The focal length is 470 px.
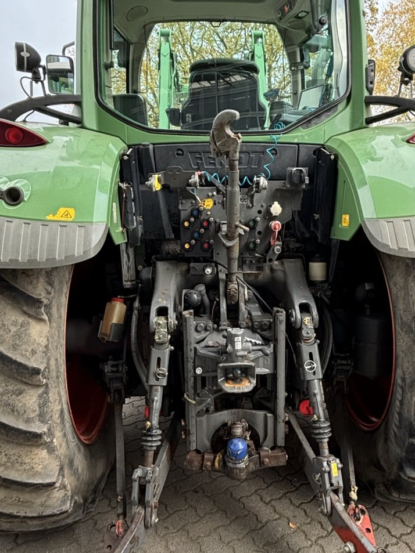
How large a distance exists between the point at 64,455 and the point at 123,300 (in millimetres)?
686

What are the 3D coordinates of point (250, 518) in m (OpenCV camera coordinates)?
(0.21, 1.15, 2.20)

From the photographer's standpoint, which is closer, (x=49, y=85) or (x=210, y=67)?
(x=210, y=67)

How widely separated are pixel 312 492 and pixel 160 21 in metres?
2.66

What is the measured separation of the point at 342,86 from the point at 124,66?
45.4 inches

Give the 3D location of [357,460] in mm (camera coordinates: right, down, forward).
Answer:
(697, 856, 2116)

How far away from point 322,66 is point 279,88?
0.81 ft

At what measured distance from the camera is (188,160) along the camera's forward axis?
2.08 metres

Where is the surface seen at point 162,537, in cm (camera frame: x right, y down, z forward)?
(-20, 118, 211)

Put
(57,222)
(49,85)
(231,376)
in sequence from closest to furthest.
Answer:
(57,222) → (231,376) → (49,85)

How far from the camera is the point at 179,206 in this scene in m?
1.97

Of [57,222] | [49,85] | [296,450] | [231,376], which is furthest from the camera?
[49,85]

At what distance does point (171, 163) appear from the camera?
208 cm

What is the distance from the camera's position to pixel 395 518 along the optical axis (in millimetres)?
2155

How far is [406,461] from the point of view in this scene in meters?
1.70

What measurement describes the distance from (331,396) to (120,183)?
4.66 feet

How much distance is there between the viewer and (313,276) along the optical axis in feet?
6.91

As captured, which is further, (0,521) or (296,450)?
(296,450)

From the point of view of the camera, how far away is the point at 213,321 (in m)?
1.98

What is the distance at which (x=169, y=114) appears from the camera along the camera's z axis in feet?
7.93

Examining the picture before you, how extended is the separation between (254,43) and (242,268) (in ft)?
4.42

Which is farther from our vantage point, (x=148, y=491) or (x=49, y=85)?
(x=49, y=85)

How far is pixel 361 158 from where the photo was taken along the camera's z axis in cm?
175
